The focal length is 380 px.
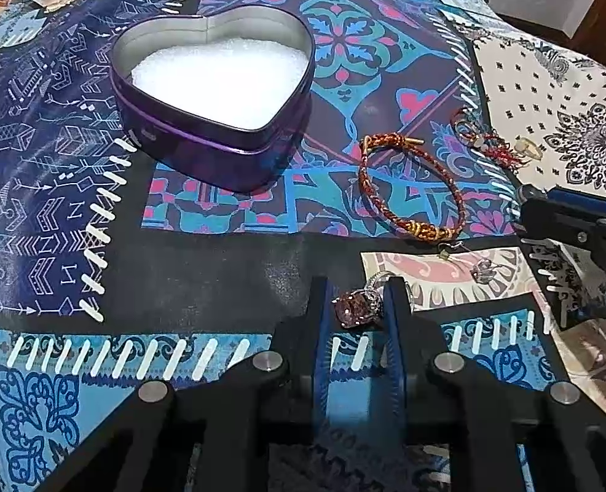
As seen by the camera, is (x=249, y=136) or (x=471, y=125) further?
(x=471, y=125)

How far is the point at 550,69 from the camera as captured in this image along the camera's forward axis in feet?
0.854

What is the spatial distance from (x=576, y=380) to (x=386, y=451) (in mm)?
91

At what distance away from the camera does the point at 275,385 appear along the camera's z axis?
0.257 ft

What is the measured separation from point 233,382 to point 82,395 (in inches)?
2.87

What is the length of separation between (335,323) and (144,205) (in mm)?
86

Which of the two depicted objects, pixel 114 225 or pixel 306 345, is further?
pixel 114 225

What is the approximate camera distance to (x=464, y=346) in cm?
13.2

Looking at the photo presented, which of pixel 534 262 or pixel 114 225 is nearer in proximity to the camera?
pixel 114 225

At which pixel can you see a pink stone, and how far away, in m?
(355,310), 0.129 m

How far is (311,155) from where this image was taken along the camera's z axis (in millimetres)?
171

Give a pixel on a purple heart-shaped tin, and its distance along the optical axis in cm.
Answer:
[211,86], 15.1 cm

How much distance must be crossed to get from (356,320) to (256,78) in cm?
11.1

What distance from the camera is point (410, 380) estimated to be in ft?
0.253

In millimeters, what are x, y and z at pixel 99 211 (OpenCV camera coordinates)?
(-84, -11, 138)

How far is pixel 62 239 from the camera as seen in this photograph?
0.436 feet

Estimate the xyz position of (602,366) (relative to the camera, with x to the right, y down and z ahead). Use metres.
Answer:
(0.134, 0.063, 0.128)

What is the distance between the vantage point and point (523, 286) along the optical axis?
152mm

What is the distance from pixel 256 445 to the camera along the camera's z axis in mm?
64
